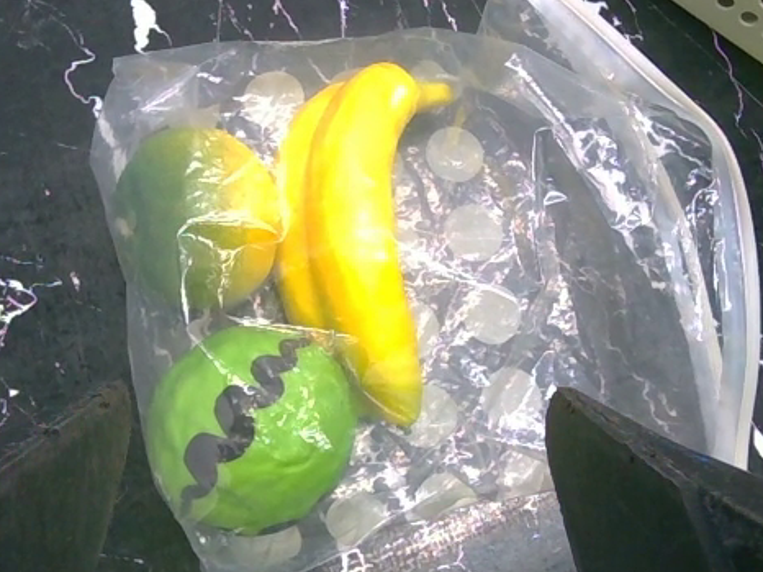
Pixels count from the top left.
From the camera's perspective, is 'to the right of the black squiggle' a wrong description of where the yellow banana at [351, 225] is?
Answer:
no
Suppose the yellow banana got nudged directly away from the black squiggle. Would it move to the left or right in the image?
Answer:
right
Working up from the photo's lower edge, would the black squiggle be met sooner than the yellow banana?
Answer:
yes
